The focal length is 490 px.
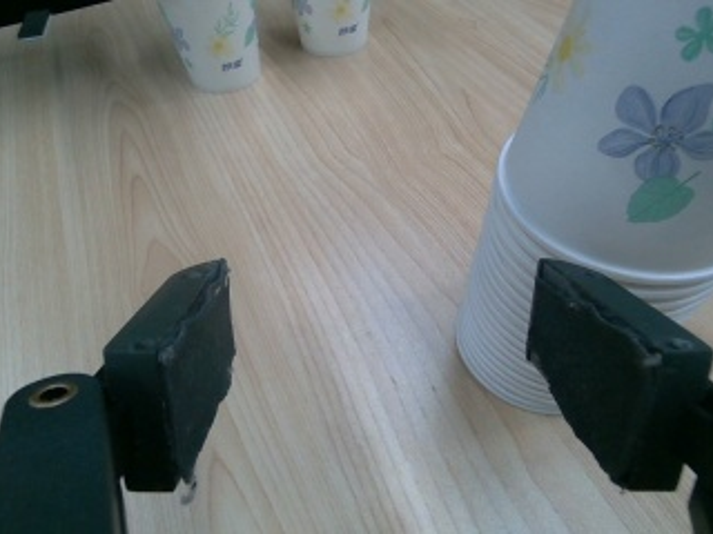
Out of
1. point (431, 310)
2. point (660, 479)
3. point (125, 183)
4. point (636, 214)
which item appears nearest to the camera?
point (660, 479)

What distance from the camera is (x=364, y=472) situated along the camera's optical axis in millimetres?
188

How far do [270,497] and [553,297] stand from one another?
0.465 ft

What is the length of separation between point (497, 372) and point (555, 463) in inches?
1.61

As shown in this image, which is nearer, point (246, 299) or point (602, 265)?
point (602, 265)

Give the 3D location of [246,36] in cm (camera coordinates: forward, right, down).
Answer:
(32.4, -7.5, -15.6)

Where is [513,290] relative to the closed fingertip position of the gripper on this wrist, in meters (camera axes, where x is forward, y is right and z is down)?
(0.043, 0.044, 0.001)

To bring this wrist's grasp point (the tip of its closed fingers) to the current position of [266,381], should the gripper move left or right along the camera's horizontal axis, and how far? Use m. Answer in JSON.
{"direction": "left", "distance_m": 0.045}

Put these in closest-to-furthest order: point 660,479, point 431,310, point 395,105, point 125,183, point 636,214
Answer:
point 660,479 → point 636,214 → point 431,310 → point 125,183 → point 395,105

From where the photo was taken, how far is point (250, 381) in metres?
0.212

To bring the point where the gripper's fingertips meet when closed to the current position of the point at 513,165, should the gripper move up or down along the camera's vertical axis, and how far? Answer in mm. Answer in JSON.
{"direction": "up", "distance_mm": 36}

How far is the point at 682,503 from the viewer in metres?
0.179

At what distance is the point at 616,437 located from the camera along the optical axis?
0.248ft

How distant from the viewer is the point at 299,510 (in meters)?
0.181

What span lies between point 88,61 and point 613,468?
0.443m

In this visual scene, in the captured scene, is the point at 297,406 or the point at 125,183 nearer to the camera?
the point at 297,406

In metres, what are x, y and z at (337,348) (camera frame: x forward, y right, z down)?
(0.221, -0.009, 0.037)

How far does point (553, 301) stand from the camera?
0.303 ft

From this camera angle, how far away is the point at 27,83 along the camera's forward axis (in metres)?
0.364

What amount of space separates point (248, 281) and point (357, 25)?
224mm

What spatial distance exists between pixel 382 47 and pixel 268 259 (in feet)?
0.712

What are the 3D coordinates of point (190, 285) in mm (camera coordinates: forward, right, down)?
(88, -31, 3)

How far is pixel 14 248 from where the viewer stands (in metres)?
0.263

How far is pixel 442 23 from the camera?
396 millimetres

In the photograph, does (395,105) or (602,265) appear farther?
(395,105)

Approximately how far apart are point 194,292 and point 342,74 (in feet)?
1.009

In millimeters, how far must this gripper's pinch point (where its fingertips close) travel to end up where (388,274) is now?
133
